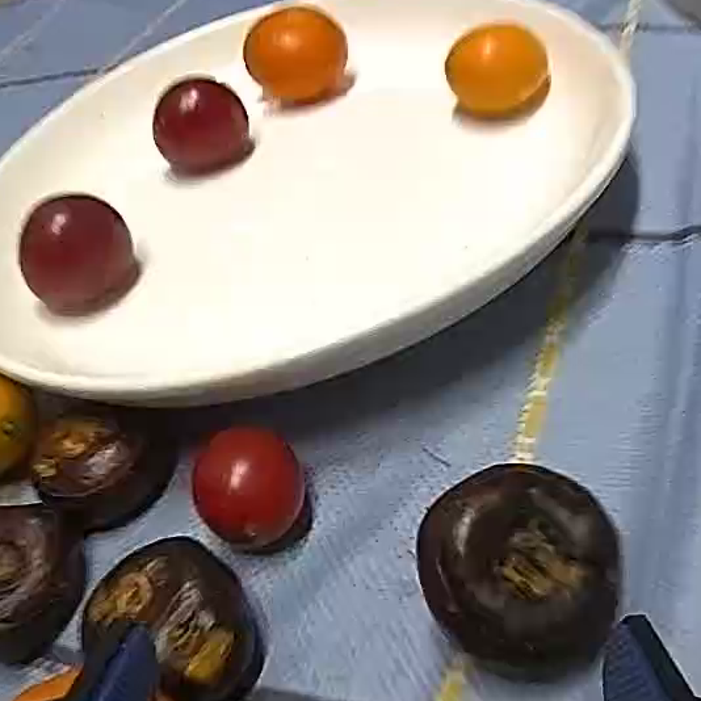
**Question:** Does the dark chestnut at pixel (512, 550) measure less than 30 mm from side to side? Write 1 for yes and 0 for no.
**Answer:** 0

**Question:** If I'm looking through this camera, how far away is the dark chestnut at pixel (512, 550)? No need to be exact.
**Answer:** 159 mm

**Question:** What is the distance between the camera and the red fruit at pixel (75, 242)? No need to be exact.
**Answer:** 248 mm

